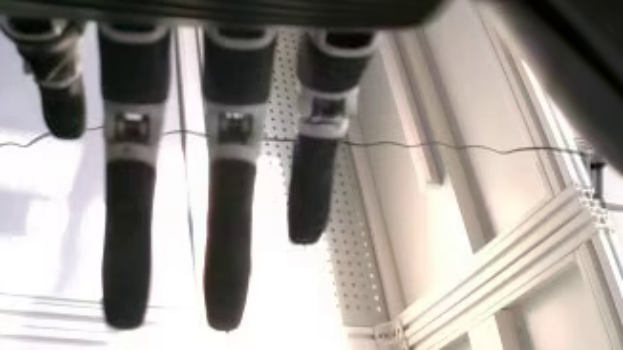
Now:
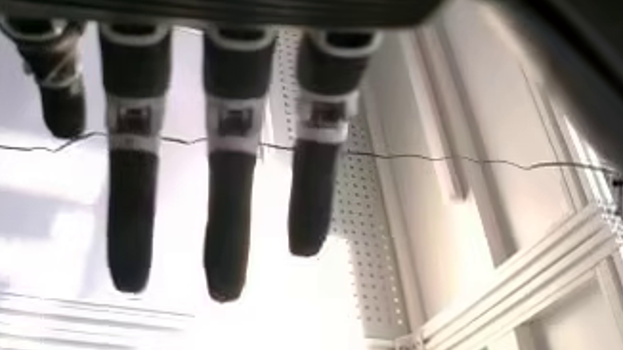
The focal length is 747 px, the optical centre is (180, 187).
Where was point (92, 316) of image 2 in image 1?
[67, 312]
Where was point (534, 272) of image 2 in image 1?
[513, 257]
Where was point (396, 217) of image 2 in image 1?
[372, 203]
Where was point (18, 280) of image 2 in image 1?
out of view
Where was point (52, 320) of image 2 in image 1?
[27, 317]
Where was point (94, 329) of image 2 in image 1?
[70, 325]
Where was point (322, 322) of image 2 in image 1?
[300, 311]
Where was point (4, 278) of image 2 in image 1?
out of view
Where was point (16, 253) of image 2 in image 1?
out of view
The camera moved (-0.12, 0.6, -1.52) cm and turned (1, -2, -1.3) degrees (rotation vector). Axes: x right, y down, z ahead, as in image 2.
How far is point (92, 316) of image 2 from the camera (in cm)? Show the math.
In image 1: (67, 312)
Lens distortion: small
With the camera's turn undone = (67, 312) rotated by (-1, 2, 1.3) degrees = (90, 323)
Shift in y = 323 - 316 = 7 px, too small to triangulate
Depth ≈ 112.5 cm
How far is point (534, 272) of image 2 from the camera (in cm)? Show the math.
In image 1: (513, 257)
Lens distortion: too large to triangulate
Depth ≈ 97.5 cm
